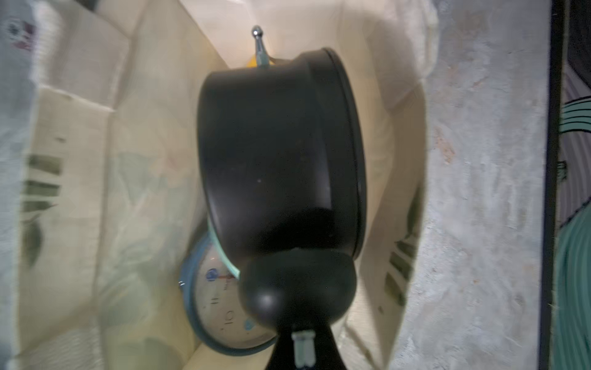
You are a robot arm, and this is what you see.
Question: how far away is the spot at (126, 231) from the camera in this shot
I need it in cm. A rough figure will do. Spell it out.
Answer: Fourteen centimetres

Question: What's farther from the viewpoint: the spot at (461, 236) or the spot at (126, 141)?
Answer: The spot at (461, 236)

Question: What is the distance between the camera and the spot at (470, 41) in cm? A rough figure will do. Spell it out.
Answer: Thirty-four centimetres

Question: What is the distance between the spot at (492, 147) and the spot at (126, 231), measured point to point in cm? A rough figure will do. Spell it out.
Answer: Forty-eight centimetres

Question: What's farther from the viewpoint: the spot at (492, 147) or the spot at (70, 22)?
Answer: The spot at (492, 147)

